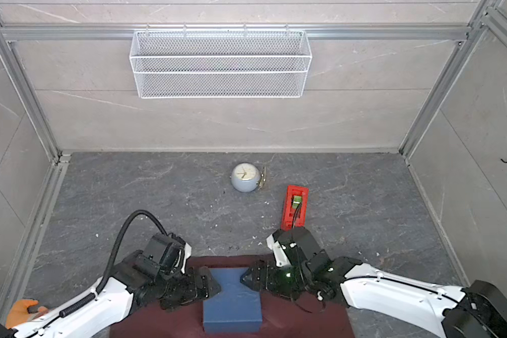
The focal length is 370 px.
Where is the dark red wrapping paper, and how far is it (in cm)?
(254, 263), 79.9 cm
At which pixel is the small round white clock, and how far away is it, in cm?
(245, 177), 111.0 cm
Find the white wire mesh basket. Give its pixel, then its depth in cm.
(158, 70), 95.2 cm
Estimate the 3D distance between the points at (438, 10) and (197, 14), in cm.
59.5
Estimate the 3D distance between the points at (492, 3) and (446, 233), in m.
0.613
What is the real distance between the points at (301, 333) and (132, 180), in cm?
65.6
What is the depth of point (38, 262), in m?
0.983
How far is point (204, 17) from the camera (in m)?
0.914
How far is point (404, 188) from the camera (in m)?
1.146
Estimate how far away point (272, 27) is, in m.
0.916
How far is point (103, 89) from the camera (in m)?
1.076
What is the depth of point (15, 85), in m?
1.027
